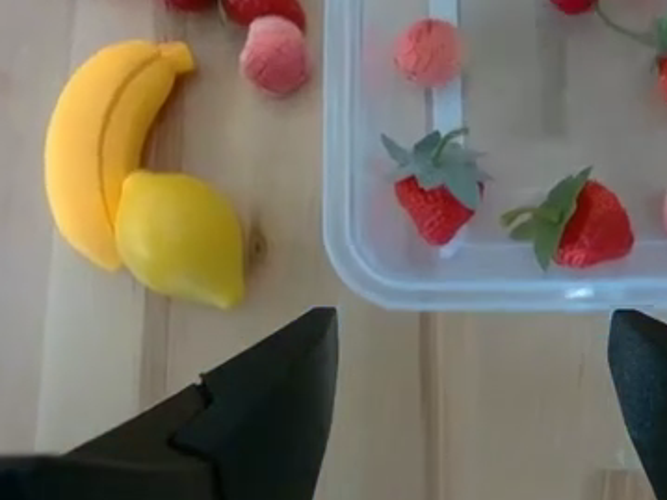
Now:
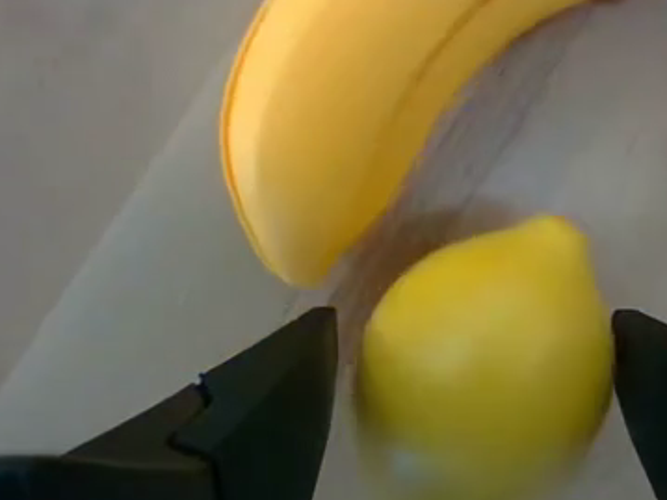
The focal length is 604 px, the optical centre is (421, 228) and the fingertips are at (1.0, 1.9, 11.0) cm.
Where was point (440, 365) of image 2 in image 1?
[142, 251]
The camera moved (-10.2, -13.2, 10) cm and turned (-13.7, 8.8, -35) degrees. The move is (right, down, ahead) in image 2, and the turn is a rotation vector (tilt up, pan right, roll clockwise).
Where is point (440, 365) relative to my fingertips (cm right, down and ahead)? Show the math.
In image 1: (142, 251)
Lens distortion: small
Without the rotation = (142, 251) rotated by (13.7, -8.8, 35) degrees = (96, -112)
Disparity in y = -112 − 365 = -477 px
Pixels from centre = -112 − 228 = -340 px
Depth = (focal length × move down − pixels from centre × move ahead) / disparity = (604 × (-13.2) − (-340) × 10) / (-477) = (-7972.8 − (-3400)) / (-477) = -4572.8 / (-477) = 9.6 cm
Right of the camera = (x − centre x) × depth / focal length = (440 − 421) × 9.6 / 604 = 0.3 cm
Down from the camera = (y − centre y) × depth / focal length = (365 − 228) × 9.6 / 604 = 2.2 cm
From the fingertips = (right, down, depth) − fingertips = (0.3, 2.2, 9.6) − (1.0, 1.9, 11.0) = (-0.7, 0.3, -1.4) cm
Would closing now pinch that exact spot? yes
